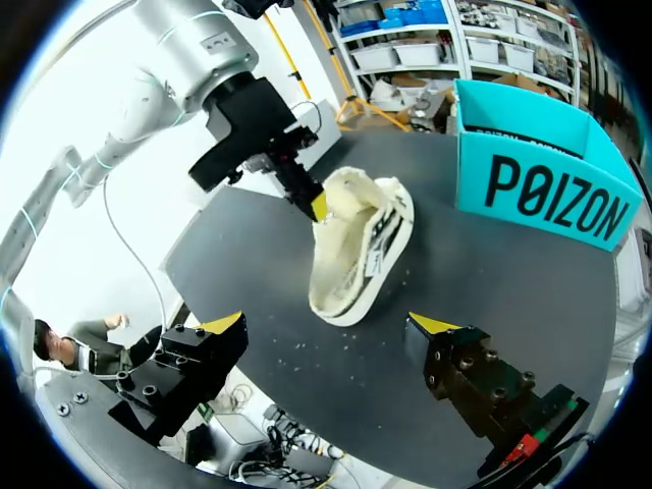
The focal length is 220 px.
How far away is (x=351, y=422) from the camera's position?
0.205 meters

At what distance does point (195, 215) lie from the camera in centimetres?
108.2

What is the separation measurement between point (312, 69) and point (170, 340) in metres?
2.503

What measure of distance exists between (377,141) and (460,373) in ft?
1.923

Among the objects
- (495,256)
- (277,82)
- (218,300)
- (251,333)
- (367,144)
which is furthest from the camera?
(277,82)

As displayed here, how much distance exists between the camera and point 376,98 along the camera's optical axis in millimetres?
2122

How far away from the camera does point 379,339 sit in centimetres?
26.2

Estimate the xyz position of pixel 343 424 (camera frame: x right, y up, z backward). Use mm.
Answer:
(21, -239, -206)

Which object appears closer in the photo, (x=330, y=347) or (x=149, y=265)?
(x=330, y=347)

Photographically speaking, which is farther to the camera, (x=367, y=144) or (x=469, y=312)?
(x=367, y=144)

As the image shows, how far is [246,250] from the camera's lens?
0.472 metres

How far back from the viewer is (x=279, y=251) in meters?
0.429

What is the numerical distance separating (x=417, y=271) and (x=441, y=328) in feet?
0.742

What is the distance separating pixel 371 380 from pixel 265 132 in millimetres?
305

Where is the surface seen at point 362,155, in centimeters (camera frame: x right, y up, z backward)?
(8.9, 22.3, -51.9)

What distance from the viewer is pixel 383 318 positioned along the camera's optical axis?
0.909 feet

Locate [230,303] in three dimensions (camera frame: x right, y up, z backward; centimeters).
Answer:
(-19.9, -12.5, -39.9)

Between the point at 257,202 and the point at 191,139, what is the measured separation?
122.1 cm

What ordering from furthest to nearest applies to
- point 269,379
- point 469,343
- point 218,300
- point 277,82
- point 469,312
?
point 277,82, point 218,300, point 269,379, point 469,312, point 469,343

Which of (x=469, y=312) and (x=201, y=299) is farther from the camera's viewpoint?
(x=201, y=299)

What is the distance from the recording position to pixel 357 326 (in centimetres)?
28.5

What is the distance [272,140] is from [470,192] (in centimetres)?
29.3

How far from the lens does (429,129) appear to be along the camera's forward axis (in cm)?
142.1
